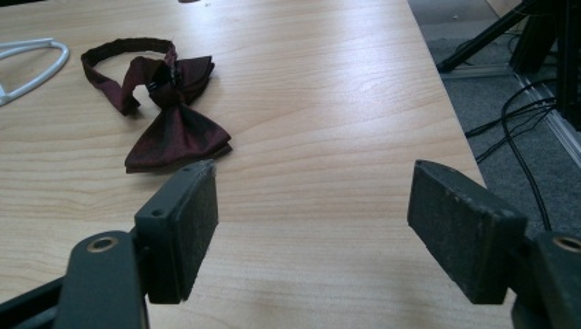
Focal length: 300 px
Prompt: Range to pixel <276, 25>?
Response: About 290 mm.

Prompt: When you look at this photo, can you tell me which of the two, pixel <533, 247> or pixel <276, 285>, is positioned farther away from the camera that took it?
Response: The more distant is pixel <276, 285>.

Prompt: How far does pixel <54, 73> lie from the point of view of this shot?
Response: Close to 293 mm.

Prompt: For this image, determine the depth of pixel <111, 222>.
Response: About 158 mm from the camera.

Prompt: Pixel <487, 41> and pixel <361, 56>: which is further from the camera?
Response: It would be pixel <487, 41>.

